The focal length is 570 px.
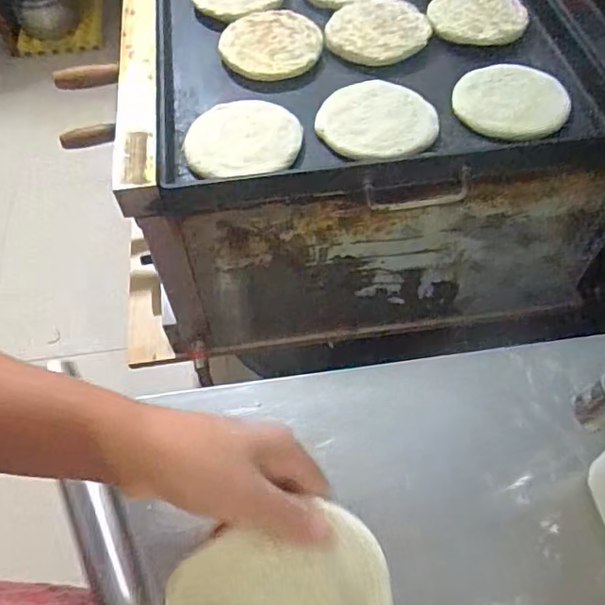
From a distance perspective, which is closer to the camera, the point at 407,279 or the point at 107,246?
the point at 407,279

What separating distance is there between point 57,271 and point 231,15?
1.88 metres

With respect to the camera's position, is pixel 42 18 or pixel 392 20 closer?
pixel 392 20

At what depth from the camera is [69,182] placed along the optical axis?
222.6cm

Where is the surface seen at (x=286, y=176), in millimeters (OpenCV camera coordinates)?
(-16, -123, 560)

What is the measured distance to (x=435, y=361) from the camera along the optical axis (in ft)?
1.61

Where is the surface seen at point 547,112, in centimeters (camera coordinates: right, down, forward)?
(26.7, -20.7, 62.2)

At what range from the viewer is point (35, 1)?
1824 mm

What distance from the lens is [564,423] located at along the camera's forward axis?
17.80 inches

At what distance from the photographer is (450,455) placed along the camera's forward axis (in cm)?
45.2

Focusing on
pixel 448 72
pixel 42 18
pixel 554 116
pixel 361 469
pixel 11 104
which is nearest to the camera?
pixel 361 469

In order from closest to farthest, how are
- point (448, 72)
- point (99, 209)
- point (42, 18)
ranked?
point (448, 72) < point (42, 18) < point (99, 209)

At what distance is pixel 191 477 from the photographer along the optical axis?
0.29 meters

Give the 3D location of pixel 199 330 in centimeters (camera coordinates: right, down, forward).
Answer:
(-14.0, 3.8, 77.6)

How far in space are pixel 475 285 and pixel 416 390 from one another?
0.34m

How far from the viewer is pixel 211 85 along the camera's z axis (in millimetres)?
684

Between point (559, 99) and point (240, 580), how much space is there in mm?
585

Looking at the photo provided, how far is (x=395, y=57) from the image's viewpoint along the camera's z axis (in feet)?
2.30

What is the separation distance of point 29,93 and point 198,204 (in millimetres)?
1779

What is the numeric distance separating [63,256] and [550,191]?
2129mm

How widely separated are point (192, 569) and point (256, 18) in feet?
2.17

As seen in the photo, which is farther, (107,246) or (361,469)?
(107,246)

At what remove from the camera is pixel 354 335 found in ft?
2.77
